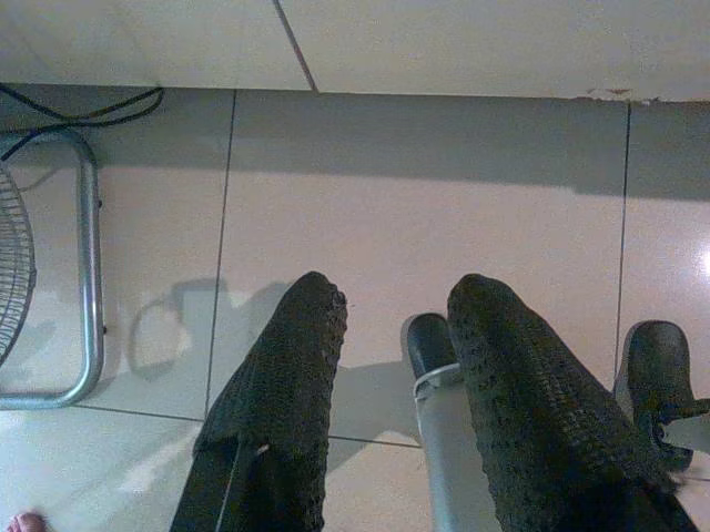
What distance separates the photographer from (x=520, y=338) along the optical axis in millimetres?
74

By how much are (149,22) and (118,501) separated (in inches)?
27.25

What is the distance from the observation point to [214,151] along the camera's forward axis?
27.83 inches

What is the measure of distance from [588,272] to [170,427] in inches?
26.17

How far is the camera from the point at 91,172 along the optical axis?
2.324ft

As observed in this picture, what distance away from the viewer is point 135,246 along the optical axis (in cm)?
71.5

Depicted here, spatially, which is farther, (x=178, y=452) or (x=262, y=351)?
(x=178, y=452)

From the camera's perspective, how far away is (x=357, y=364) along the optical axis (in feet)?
2.188

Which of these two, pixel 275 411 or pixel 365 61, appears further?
pixel 365 61

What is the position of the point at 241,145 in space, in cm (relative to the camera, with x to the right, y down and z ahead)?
(-18.1, -18.7, 70.4)

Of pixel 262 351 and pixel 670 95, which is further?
pixel 670 95

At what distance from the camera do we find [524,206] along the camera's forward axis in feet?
2.119

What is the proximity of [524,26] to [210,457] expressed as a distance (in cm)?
48.5

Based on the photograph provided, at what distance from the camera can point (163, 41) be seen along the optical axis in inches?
20.78

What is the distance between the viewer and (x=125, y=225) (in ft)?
2.352

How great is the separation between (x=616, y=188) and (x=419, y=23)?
37.8 centimetres

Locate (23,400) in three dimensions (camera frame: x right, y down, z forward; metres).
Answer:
(-0.522, 0.212, 0.703)

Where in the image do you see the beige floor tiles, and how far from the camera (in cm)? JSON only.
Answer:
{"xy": [422, 188], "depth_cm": 66.7}
